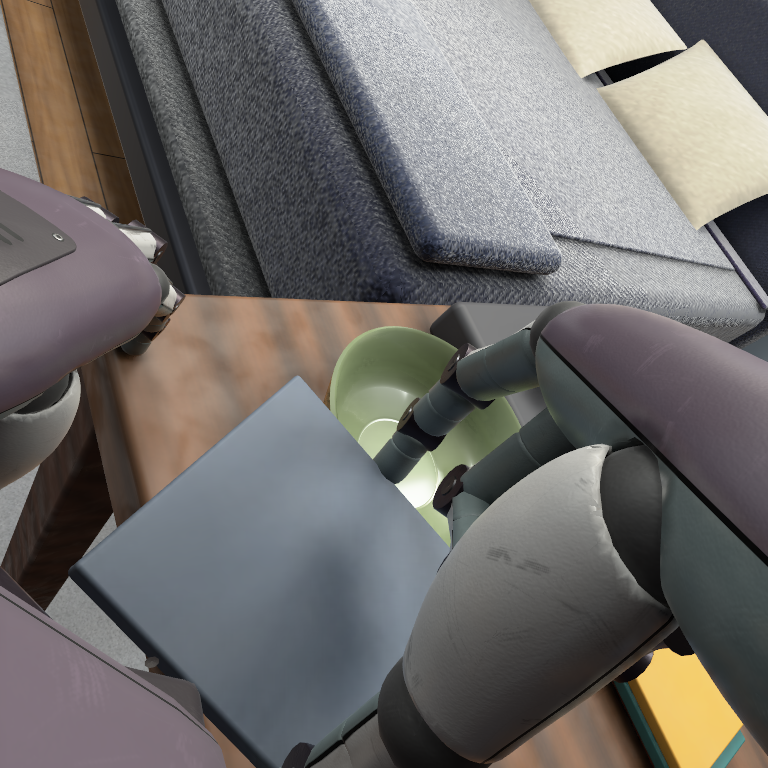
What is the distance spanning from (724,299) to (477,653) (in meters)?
1.783

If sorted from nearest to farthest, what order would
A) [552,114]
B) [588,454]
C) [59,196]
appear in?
[588,454]
[59,196]
[552,114]

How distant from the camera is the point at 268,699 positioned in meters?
0.149

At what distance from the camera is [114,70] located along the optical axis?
1211mm

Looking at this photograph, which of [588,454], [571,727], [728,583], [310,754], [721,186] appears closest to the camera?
[728,583]

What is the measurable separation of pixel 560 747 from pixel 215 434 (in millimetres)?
260

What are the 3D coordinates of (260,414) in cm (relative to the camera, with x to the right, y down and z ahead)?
(-4.0, 1.0, 18.9)

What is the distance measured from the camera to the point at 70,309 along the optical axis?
148mm

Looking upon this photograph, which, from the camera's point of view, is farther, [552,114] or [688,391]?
[552,114]

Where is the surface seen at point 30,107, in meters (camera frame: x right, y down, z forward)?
(-0.879, -0.688, 1.449)

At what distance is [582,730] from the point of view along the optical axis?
0.343 m

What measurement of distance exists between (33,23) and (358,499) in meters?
1.988

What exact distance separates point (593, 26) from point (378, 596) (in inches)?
88.45

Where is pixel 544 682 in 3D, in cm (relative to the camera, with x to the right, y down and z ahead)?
(2.3, 4.2, 8.3)

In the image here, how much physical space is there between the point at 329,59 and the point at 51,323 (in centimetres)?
89.9

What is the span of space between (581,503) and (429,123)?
95.2cm

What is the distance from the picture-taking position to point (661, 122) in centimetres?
181.2

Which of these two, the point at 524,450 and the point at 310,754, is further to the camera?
the point at 524,450

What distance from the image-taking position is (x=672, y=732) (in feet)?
1.146

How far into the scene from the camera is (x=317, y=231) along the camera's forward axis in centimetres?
88.0

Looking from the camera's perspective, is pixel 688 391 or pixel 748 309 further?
pixel 748 309

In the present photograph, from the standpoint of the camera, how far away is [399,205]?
2.631ft

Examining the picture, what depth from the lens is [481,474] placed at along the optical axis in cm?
16.1
